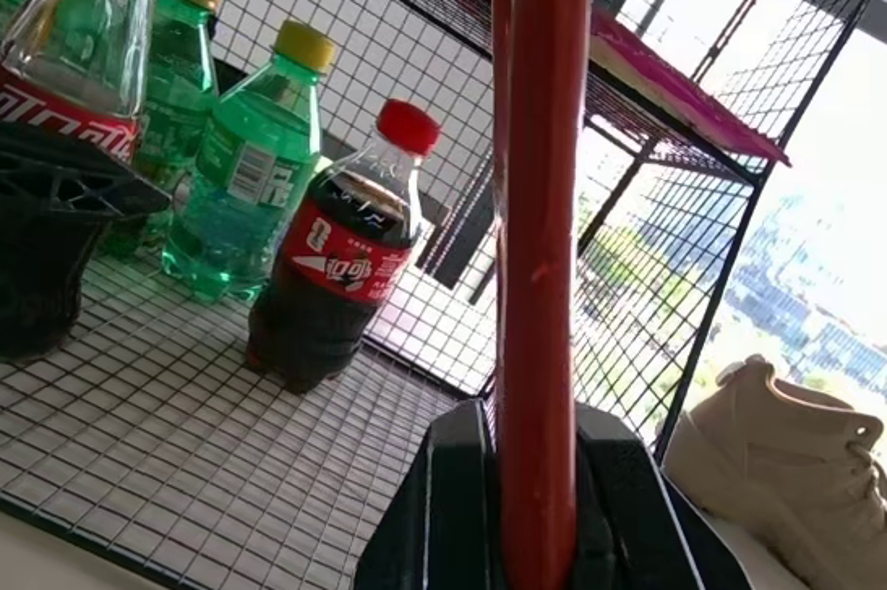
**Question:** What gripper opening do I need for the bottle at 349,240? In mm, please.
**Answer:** Approx. 57 mm.

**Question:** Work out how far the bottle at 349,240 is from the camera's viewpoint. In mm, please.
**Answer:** Approx. 302 mm.

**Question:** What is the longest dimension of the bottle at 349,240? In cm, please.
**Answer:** Approx. 14.8 cm.

